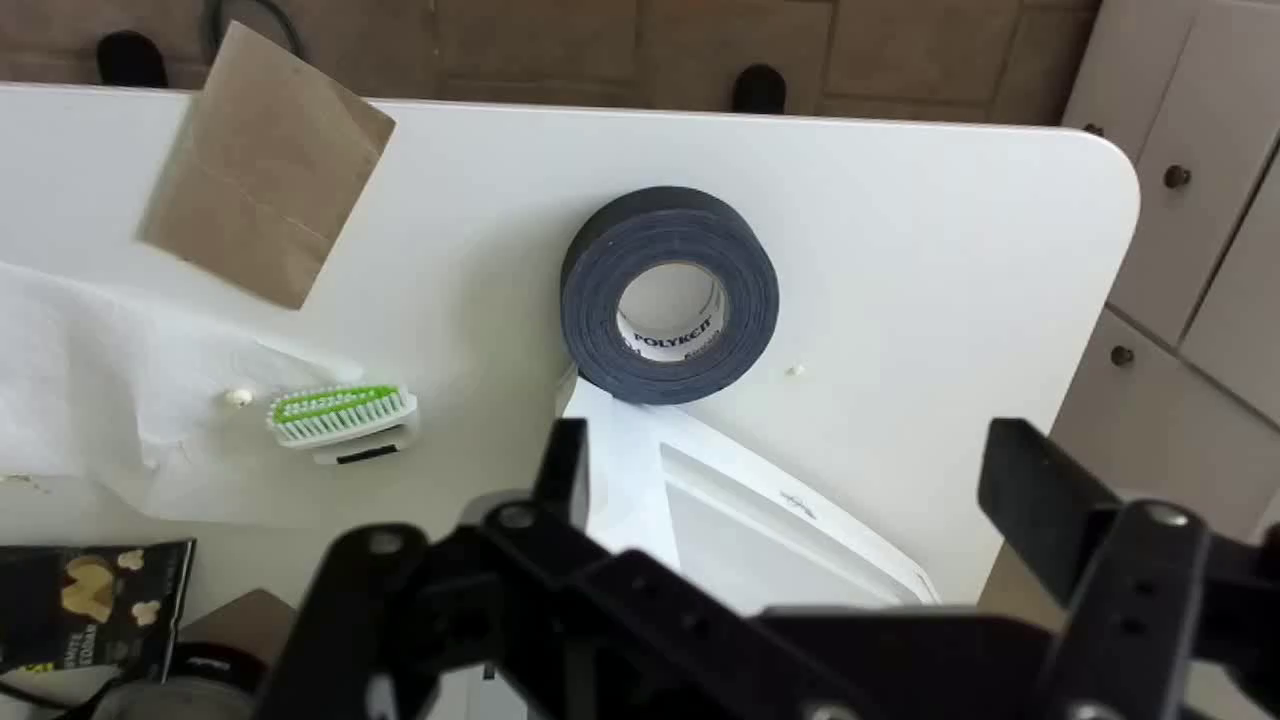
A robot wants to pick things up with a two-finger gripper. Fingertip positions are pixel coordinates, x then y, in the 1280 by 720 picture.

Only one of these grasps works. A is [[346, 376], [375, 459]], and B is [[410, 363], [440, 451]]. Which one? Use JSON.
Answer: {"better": "A", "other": "slips"}

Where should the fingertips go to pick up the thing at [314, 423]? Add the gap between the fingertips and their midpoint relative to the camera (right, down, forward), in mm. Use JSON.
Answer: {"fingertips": [[337, 374], [371, 462]], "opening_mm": 86, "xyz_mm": [-227, 45, 577]}

